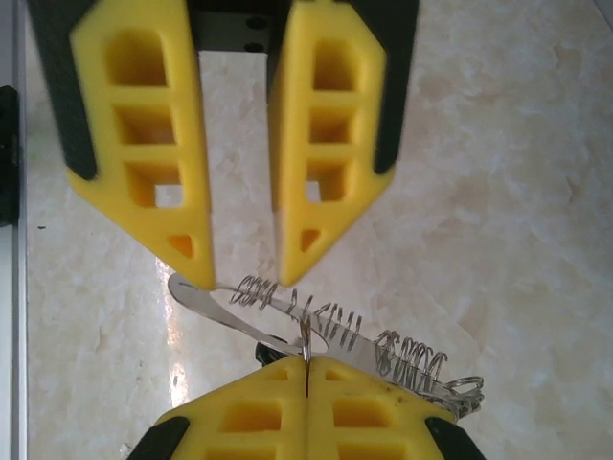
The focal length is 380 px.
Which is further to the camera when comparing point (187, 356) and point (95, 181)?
point (187, 356)

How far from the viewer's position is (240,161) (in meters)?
0.429

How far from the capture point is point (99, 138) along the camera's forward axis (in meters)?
0.071

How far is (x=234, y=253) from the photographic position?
0.399 metres

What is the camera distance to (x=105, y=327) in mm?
396

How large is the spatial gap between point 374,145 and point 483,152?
1.172 ft

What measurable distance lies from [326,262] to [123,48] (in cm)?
32.3

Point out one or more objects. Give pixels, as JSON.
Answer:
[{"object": "keyring", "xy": [336, 329]}]

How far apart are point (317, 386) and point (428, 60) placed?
447 millimetres

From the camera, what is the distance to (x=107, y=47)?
2.66 inches

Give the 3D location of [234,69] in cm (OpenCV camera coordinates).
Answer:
(-9.0, -20.4, 46.6)

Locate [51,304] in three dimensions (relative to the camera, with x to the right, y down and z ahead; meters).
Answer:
(-0.282, 0.078, 0.412)

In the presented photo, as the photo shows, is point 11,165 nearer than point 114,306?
No

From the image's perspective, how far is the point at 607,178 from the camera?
1.202 ft

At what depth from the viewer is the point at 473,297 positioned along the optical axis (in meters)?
0.354

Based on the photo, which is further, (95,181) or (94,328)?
(94,328)

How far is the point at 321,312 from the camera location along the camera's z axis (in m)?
0.366
